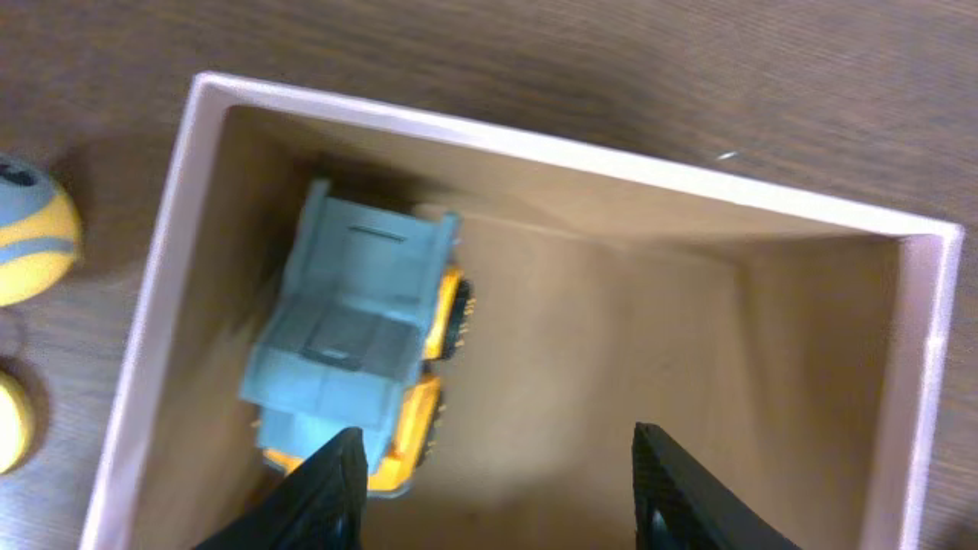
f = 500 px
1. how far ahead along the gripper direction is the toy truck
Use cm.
Along the tool axis, the toy truck sits beyond the tool tip by 6.6 centimetres.
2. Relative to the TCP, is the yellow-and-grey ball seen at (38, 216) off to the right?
No
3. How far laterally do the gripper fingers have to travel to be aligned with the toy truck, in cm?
The lateral offset of the toy truck from the gripper fingertips is 3.4 centimetres left.
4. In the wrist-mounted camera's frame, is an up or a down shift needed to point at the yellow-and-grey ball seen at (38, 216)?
To aim directly at the yellow-and-grey ball seen at (38, 216), the end effector must shift, in its own camera frame, up.
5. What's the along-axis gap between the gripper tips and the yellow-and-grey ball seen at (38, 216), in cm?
Ignoring sideways offset, the yellow-and-grey ball seen at (38, 216) is ahead of the fingertips along the gripper's pointing direction by 10.1 centimetres.
